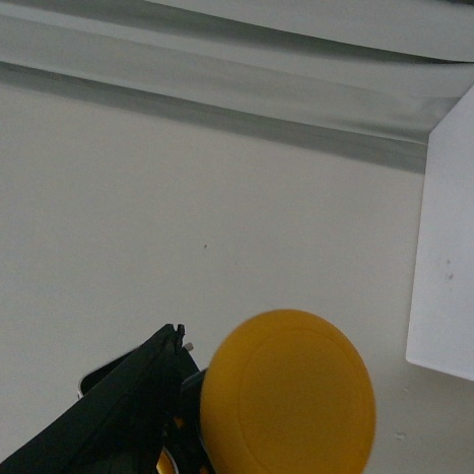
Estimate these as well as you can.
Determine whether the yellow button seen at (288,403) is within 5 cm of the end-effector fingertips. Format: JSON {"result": true}
